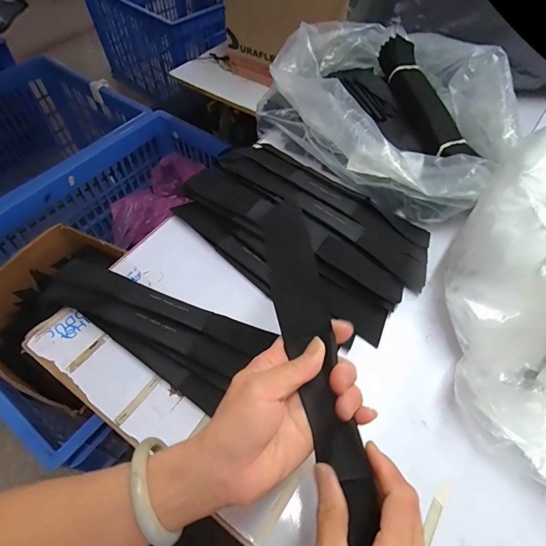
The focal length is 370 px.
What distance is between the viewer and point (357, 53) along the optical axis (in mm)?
652

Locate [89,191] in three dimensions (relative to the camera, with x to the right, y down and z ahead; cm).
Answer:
(-55.6, -24.7, 111.3)

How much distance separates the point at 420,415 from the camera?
0.39 meters

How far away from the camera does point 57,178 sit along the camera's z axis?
0.98m

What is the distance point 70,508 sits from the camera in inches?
9.84

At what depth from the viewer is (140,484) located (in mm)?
240

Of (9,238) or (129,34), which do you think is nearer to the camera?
(9,238)

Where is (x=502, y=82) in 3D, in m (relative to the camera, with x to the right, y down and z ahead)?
(0.311, -0.258, 0.498)

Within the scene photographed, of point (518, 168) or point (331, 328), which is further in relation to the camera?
point (518, 168)

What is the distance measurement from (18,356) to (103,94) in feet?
2.94

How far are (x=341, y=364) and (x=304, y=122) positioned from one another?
1.433ft

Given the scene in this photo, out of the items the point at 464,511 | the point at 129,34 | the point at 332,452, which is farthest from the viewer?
the point at 129,34

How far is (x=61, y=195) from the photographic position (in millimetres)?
1014

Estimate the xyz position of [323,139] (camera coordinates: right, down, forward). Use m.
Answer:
(0.076, -0.200, 0.551)

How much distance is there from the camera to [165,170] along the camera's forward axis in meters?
1.21

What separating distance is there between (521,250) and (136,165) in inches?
43.53

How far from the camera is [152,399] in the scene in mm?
392

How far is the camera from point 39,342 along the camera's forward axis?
0.42 m

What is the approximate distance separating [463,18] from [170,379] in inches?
28.39

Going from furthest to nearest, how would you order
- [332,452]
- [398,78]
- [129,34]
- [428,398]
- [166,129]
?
[129,34] → [166,129] → [398,78] → [428,398] → [332,452]

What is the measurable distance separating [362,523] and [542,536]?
0.20 meters

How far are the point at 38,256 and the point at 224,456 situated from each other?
84.7 centimetres

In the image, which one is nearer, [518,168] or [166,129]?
[518,168]
